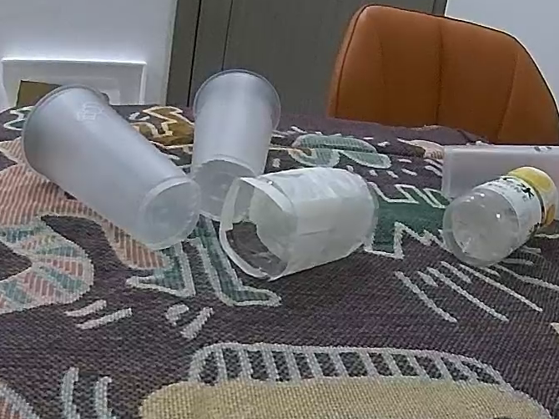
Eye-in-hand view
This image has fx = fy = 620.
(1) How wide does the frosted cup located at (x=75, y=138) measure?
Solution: ~2.6 in.
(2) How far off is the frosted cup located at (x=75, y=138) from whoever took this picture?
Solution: ~17.2 in.
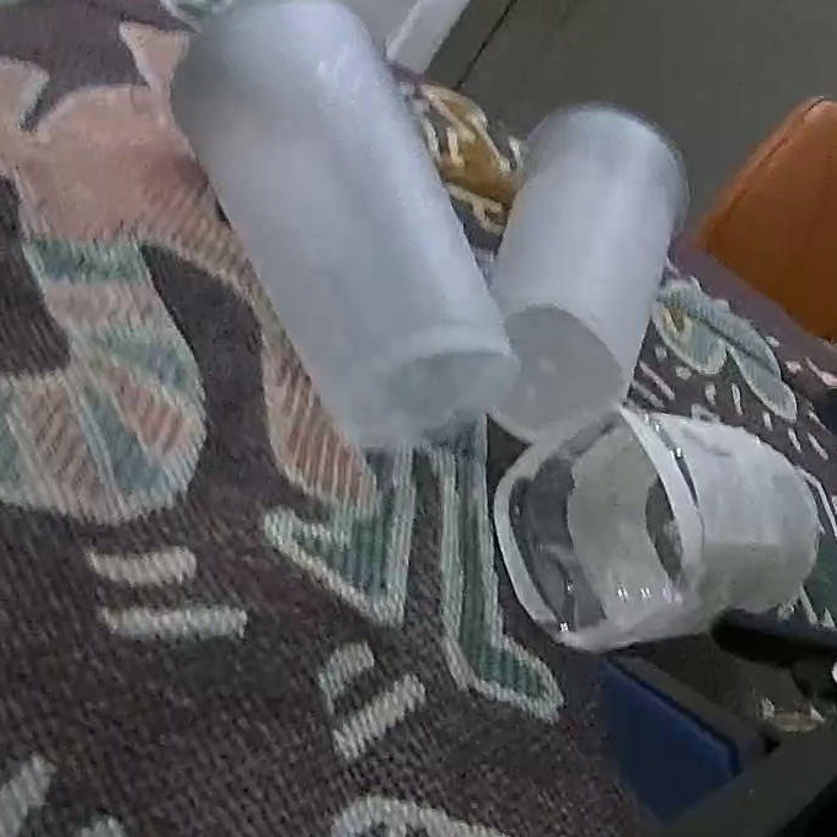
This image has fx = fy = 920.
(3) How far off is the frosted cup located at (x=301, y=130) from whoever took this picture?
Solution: ~10.8 in.
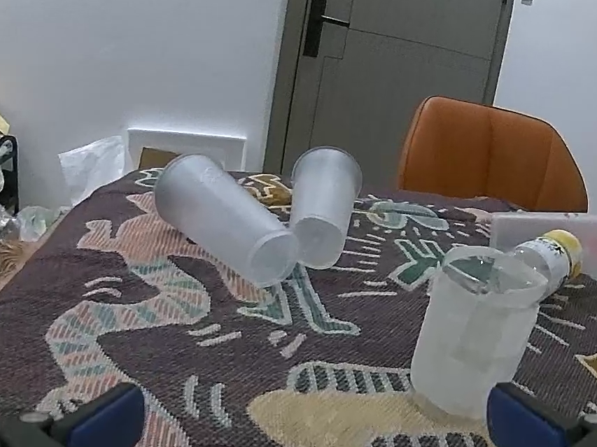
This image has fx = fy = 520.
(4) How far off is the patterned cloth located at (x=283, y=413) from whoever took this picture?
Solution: ~12.1 in.
